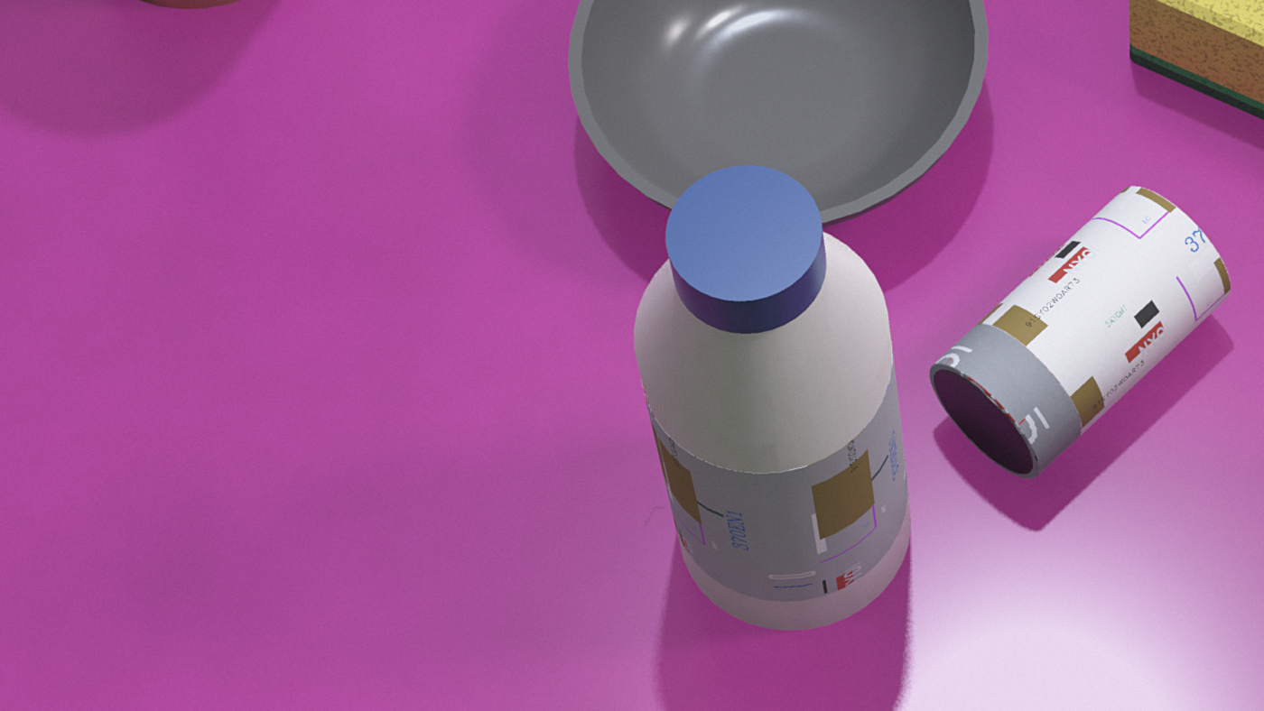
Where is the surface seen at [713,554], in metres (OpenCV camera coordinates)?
(0.017, 0.042, 0.829)

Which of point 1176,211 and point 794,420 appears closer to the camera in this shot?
point 794,420

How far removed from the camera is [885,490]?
81.8 cm

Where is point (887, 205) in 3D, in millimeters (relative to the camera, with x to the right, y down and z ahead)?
(58, -34, 899)

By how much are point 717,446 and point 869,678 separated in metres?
0.090

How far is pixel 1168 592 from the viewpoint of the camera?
2.773ft

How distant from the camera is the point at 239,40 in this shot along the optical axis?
37.04 inches

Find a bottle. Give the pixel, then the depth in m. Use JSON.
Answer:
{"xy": [774, 404], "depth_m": 0.768}

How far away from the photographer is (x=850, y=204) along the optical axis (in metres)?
0.869

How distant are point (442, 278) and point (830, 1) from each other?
11.2 centimetres

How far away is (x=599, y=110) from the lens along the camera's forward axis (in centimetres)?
89.6

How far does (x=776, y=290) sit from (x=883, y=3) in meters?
0.187

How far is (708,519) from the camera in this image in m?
0.813

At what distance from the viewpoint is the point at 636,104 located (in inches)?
35.75

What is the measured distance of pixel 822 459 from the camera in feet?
2.574

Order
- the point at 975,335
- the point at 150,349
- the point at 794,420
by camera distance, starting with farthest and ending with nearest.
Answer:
the point at 150,349
the point at 975,335
the point at 794,420

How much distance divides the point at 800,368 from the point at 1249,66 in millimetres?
171
